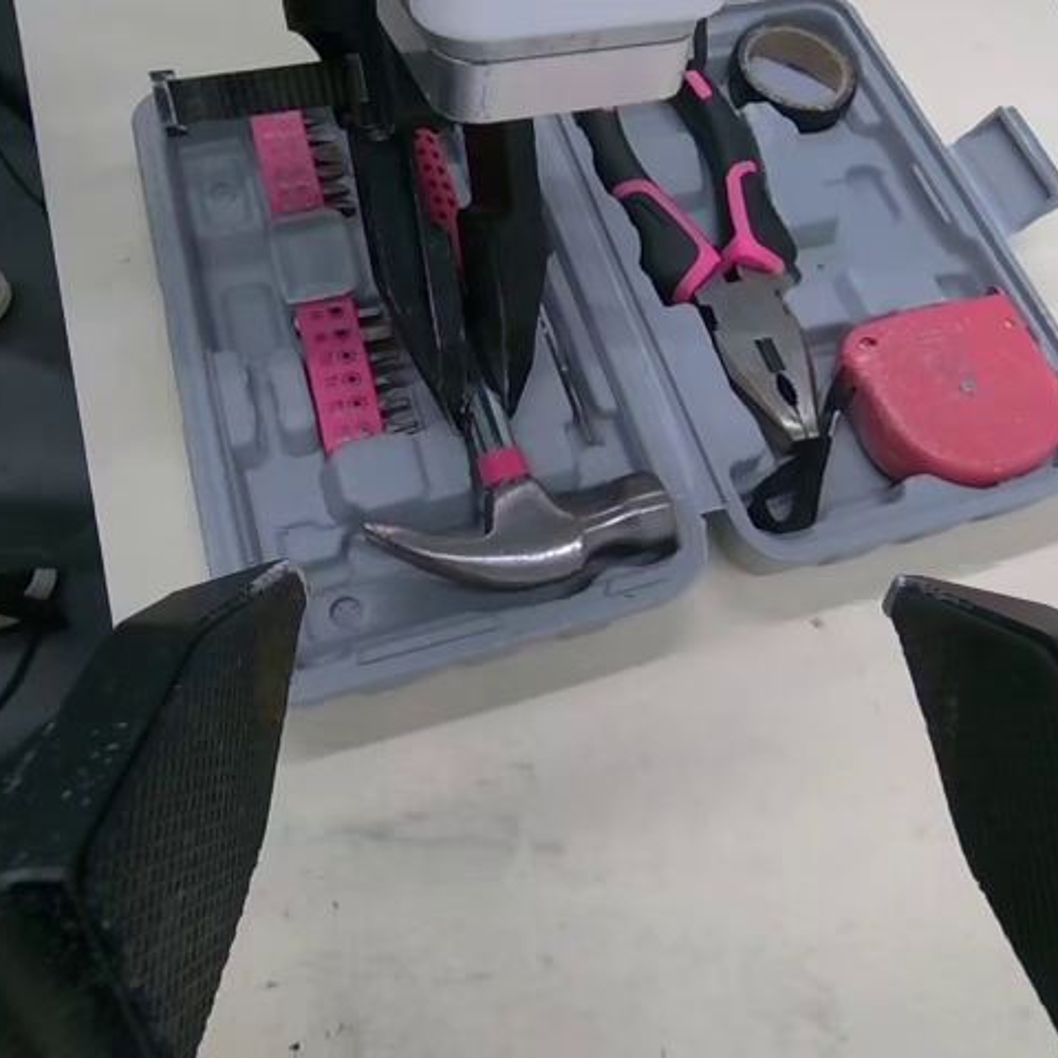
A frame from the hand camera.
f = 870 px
| lens-to-tape roll at (x=801, y=67) distance | 0.296 meters |
| the tape measure at (x=953, y=386) aperture needed | 0.060 meters |
| the tape roll at (x=801, y=67) / the tape measure at (x=953, y=386) distance | 0.136 meters |
